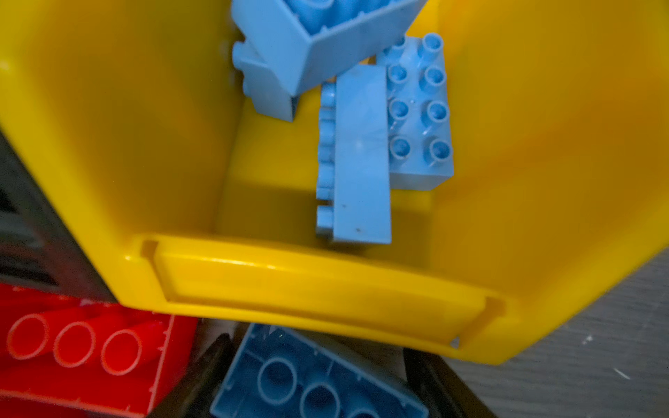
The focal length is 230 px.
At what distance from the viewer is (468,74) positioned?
0.314 feet

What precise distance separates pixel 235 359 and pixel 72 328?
5.7cm

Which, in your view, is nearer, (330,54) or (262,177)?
(330,54)

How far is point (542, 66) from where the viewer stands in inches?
2.50

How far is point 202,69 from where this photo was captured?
0.079 metres

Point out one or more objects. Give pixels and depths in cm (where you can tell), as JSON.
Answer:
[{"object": "glossy yellow bin", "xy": [307, 286], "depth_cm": 6.5}, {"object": "light blue brick", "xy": [289, 383]}]

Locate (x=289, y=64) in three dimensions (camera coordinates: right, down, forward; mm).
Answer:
(-9, -41, 70)

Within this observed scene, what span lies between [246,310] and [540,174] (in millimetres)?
87

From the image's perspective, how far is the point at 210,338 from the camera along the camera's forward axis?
0.098m

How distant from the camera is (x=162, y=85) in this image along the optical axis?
0.203ft

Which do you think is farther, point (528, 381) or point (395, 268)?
point (528, 381)

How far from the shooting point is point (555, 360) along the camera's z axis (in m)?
0.102

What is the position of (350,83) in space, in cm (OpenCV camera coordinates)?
(1.1, -4.4, 8.7)

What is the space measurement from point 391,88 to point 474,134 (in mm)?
38

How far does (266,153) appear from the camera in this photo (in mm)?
113

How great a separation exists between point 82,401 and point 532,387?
0.553 feet

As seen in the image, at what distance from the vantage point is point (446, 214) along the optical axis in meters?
0.099
